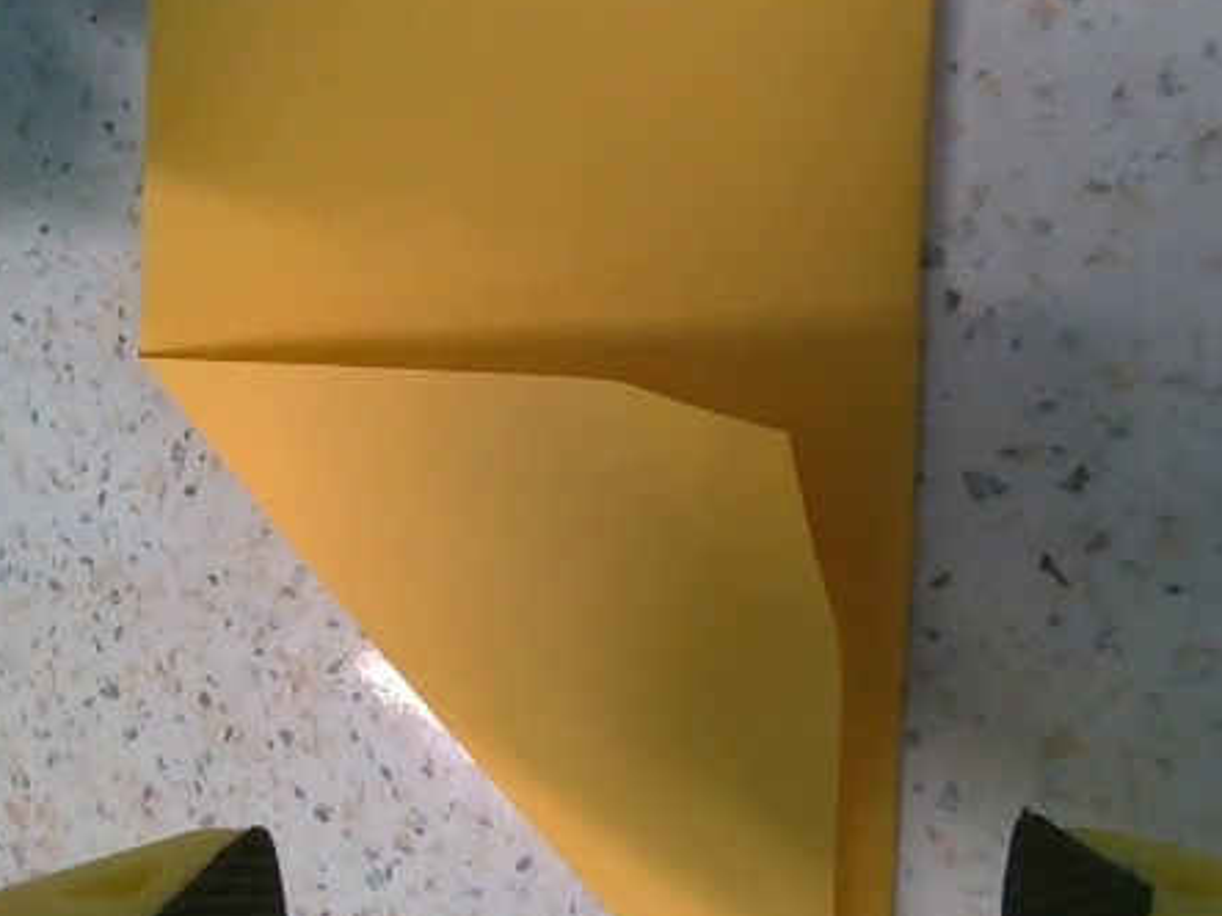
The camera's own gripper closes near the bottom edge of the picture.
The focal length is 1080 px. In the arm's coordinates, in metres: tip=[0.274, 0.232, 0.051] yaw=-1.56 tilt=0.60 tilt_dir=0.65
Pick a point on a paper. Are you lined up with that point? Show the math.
Paper: at (544, 169)
Where the gripper would land, going straight down: (772, 772)
Error right in the image ≈ -0.028 m
Error up in the image ≈ 0.076 m
Image right, in the arm's axes = (cos(yaw), sin(yaw)) = (cos(-1.56), sin(-1.56)) = (0.011, -1.000)
Image up, in the arm's axes = (-sin(yaw), cos(yaw)) = (1.000, 0.011)
Move = error right × image right + error up × image up = -0.028 × (0.011, -1.000) + 0.076 × (1.000, 0.011) = (0.076, 0.029) m
Target = tip + move = (0.274, 0.232) + (0.076, 0.029) = (0.350, 0.261) m
Distance to move = √(0.076² + 0.029²) = 0.081 m
Lined up (within 0.02 m)? 0.081 ≥ 0.02, so no
